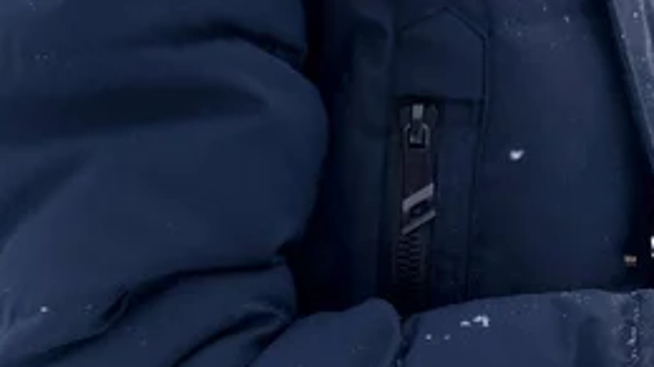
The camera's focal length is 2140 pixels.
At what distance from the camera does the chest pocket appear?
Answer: In this image, the depth of the chest pocket is roughly 104.7cm.
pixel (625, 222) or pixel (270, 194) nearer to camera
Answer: Checking pixel (625, 222) against pixel (270, 194), the one with less depth is pixel (270, 194).
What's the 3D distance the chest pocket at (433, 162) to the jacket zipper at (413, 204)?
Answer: The distance of the chest pocket at (433, 162) from the jacket zipper at (413, 204) is about 2.3cm.
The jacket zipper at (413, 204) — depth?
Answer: The depth of the jacket zipper at (413, 204) is 104.7cm.
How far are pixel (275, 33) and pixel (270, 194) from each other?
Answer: A string stretched from pixel (275, 33) to pixel (270, 194) would measure 7.6cm.
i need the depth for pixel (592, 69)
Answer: Pixel (592, 69) has a depth from the camera of 111.7cm.
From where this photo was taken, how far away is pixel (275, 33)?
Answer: The camera is separated from pixel (275, 33) by 99.6cm.
